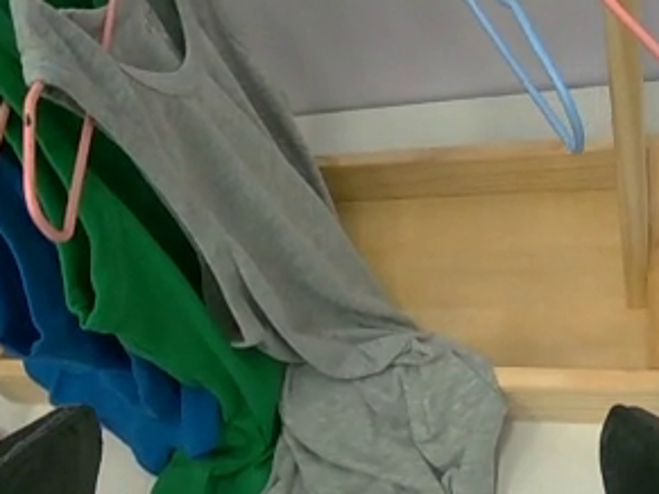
- point 306,214 depth value (centimetres): 61.2
- depth excess of point 456,26 over point 503,365 (centimetres): 14.8
- point 519,26 to point 526,365 dist (centimetres): 32.2
- point 526,365 depth (from camera) (centimetres): 67.1
- larger camera distance point 401,338 or point 519,26: point 519,26
- point 433,236 observed depth (centimetres): 77.9
- est. distance point 456,26 to point 401,338 (centimetres): 33.5
- point 503,365 → point 306,214 length (centimetres): 20.0
